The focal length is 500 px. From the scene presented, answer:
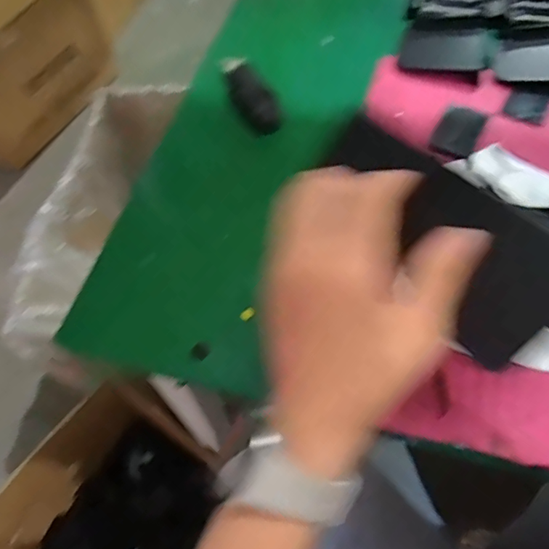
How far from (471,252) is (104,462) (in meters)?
0.892

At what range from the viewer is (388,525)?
50.6 centimetres

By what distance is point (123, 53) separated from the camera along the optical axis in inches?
69.43

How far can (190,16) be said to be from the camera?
75.31 inches

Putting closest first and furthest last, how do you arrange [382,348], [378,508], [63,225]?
1. [382,348]
2. [378,508]
3. [63,225]

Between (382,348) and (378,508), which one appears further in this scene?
(378,508)

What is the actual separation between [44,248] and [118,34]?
1161 mm

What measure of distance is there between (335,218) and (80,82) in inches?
61.21

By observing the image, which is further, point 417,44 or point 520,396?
point 417,44

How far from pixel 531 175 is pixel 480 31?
166 millimetres

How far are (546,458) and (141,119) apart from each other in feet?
3.115

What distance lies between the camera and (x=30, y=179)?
133.6cm

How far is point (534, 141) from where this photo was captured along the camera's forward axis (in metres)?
0.391

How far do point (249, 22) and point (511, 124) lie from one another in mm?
337

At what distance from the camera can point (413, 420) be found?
29.7 centimetres

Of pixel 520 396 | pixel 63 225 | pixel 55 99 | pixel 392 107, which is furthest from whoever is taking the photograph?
pixel 55 99

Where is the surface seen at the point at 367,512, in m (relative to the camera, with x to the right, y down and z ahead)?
(0.094, 0.241, 0.510)

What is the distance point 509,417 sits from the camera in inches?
11.42

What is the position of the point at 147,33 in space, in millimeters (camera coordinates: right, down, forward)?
(-454, -865, 1804)

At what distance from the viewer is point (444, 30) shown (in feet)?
1.495

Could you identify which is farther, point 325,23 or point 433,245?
point 325,23

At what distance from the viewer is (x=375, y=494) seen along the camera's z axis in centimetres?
52.6

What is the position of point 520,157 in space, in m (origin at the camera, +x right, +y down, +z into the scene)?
(0.188, -0.089, 0.384)
